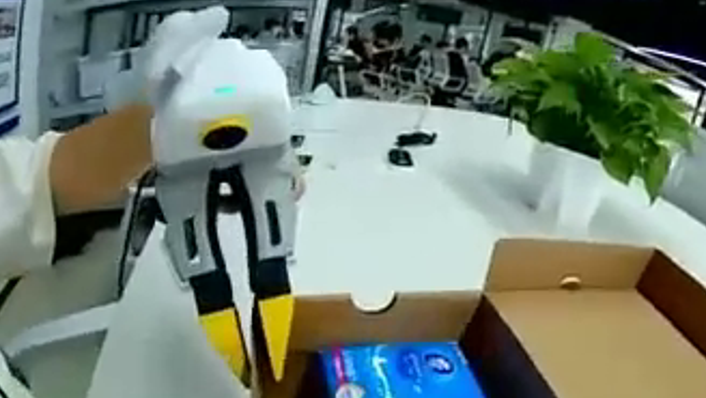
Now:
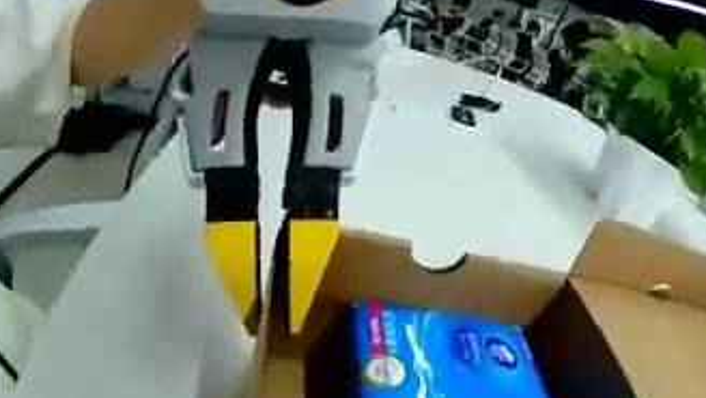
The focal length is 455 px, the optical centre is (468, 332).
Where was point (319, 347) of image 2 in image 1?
[301, 389]
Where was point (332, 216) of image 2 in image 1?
[287, 291]
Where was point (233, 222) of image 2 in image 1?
[218, 312]
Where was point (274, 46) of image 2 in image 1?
[215, 175]
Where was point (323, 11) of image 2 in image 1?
[244, 146]
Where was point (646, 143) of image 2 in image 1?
[566, 144]
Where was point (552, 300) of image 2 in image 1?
[474, 313]
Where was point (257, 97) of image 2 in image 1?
[213, 216]
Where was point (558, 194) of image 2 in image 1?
[496, 212]
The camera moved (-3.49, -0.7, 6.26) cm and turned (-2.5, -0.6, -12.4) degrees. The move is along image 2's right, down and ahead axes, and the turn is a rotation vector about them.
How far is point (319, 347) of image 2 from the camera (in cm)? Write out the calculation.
In image 1: (301, 389)
Lens distortion: too large to triangulate
Depth ≈ 23.6 cm
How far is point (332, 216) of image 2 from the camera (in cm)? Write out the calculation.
In image 1: (287, 291)
Lens distortion: too large to triangulate
Depth ≈ 17.0 cm
